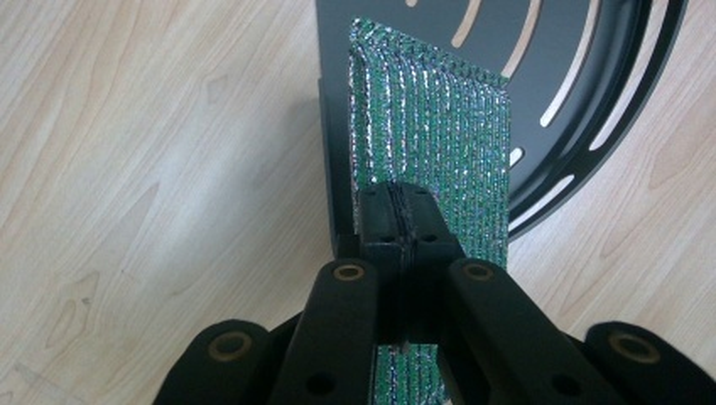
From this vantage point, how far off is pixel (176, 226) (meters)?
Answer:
About 0.242 m
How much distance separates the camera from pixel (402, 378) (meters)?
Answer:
About 0.108 m
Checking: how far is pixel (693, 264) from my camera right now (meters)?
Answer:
About 0.257 m
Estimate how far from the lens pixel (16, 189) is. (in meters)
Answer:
About 0.237 m
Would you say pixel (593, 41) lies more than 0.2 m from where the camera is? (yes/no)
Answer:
Yes
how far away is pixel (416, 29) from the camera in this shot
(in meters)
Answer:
About 0.241 m
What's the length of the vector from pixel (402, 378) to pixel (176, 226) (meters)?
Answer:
About 0.193 m
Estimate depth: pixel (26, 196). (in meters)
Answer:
About 0.238 m
